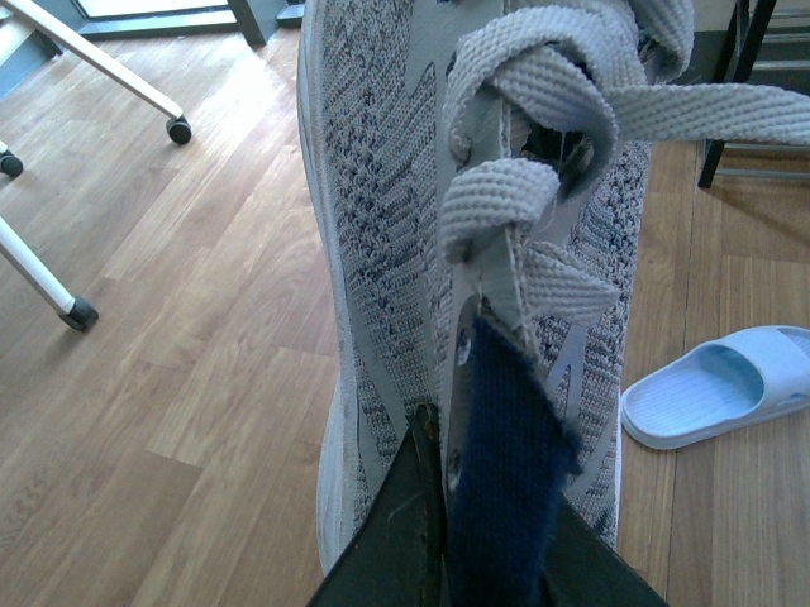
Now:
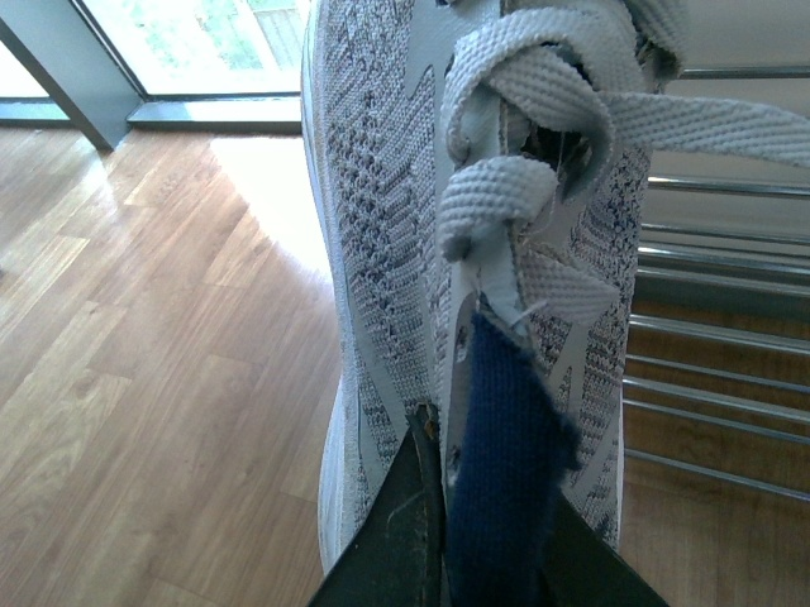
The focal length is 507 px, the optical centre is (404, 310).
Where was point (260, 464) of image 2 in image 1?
[261, 460]
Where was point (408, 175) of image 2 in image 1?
moved
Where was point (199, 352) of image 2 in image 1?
[199, 347]
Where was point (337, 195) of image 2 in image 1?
moved
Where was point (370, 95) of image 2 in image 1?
moved
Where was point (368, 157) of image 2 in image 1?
moved
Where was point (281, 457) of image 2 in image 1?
[283, 452]
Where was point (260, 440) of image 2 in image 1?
[261, 435]
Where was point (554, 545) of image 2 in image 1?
on the gripper
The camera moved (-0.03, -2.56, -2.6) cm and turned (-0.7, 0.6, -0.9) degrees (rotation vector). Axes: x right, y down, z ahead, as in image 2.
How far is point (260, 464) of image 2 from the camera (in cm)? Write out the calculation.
Match in image 1: (261, 460)
Lens distortion: small
Corrected for the turn = (261, 460) rotated by (0.7, -0.6, 0.9) degrees = (253, 451)
Disparity in y = 451 - 464 = -13 px
Pixels from centre = 451 - 310 = 141 px
Depth = (focal length * move down - pixels from centre * move ahead) / disparity = (507 * (-2.56) - 141 * (-2.6)) / (-13) = (-1297.92 - (-366.6)) / (-13) = -931.32 / (-13) = 71.6 cm
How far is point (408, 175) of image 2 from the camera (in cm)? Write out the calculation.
Match in image 1: it moved, so can't triangulate
Estimated depth ~ 9.7 cm
